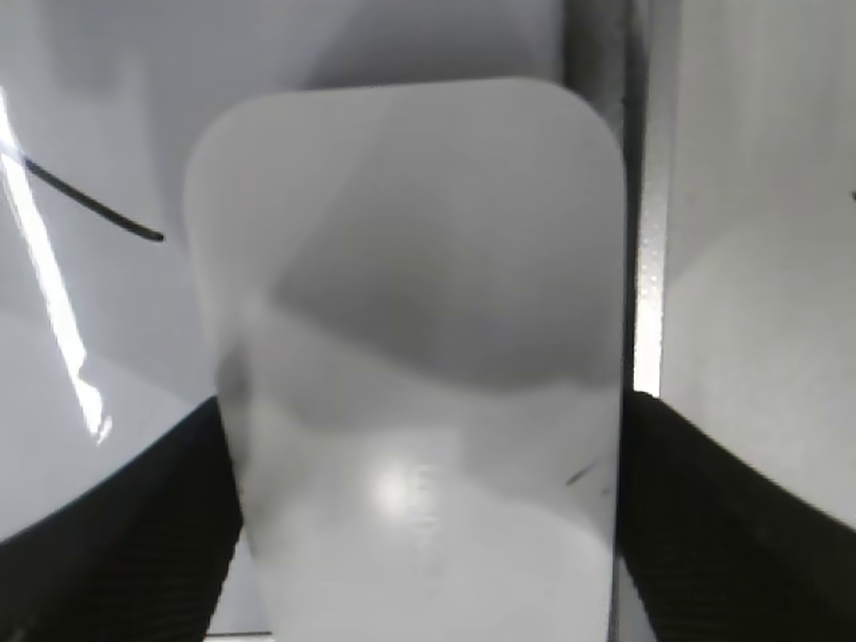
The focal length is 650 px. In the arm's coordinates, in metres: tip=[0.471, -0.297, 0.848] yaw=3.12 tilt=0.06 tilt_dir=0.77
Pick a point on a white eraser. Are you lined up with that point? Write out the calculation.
White eraser: at (415, 268)
Spot straight below the gripper: (424, 434)
Gap right in the image ~ -0.002 m
Gap up in the image ~ 0.039 m
Image right, in the arm's axes = (cos(yaw), sin(yaw)) = (cos(3.12), sin(3.12)) = (-1.000, 0.022)
Image up, in the arm's axes = (-sin(yaw), cos(yaw)) = (-0.022, -1.000)
Move = gap right * image right + gap up * image up = -0.002 * (-1.000, 0.022) + 0.039 * (-0.022, -1.000) = (0.001, -0.039) m
Goal = tip + move = (0.471, -0.297) + (0.001, -0.039) = (0.472, -0.336) m
Length of the move = sqrt(0.001**2 + (-0.039)**2) = 0.039 m
Lined up (within 0.02 m)? 0.039 >= 0.02, so no
